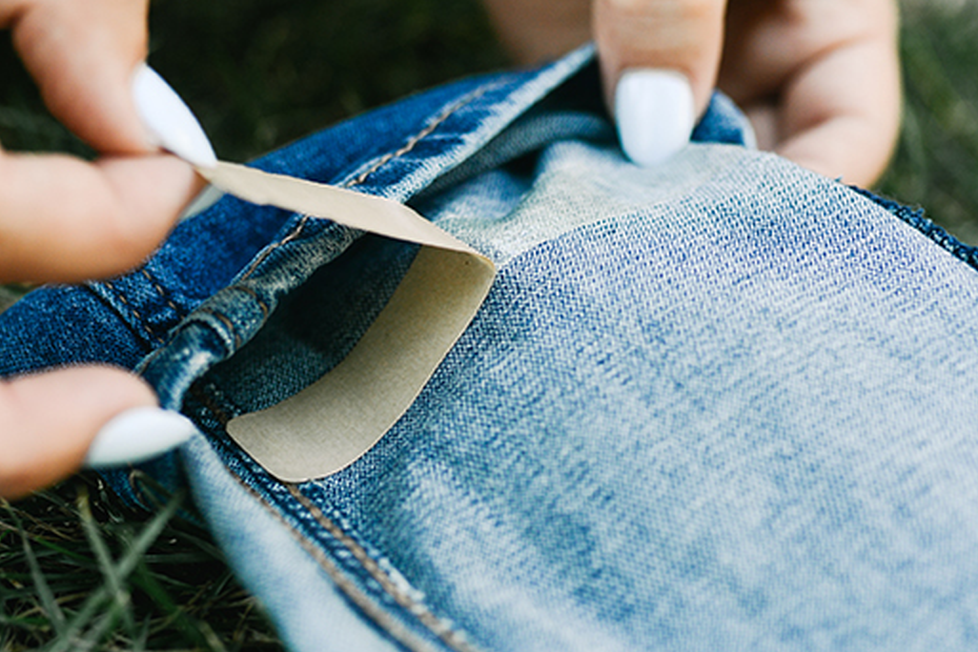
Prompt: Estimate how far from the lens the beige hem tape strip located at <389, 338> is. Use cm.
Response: around 21.8 centimetres

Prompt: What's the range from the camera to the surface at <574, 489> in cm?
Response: around 20.0 centimetres

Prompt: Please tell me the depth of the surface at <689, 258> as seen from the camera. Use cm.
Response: around 21.0 centimetres

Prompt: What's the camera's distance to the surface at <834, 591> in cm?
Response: around 18.6 centimetres

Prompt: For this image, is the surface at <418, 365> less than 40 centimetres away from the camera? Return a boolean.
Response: true

